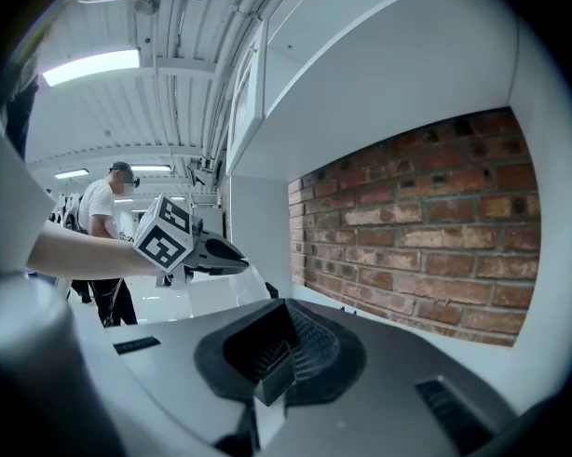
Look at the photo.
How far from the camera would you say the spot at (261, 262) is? 0.503 m
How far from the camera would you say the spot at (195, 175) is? 2.886 m
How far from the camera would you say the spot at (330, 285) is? 0.485 m
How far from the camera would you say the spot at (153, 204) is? 0.157 m
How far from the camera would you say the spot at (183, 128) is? 1.772 m
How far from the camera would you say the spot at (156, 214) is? 0.132 m
